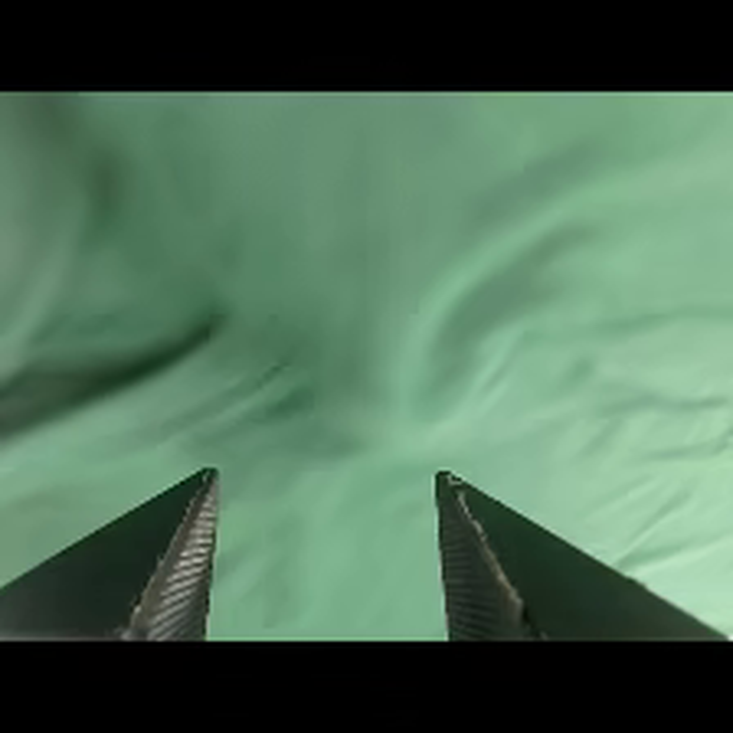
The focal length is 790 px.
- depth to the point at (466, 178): 21.7 cm
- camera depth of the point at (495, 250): 23.9 cm
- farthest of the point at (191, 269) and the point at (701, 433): the point at (701, 433)
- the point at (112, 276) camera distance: 18.2 cm
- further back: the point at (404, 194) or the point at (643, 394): the point at (643, 394)
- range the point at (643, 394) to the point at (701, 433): 7.0 cm
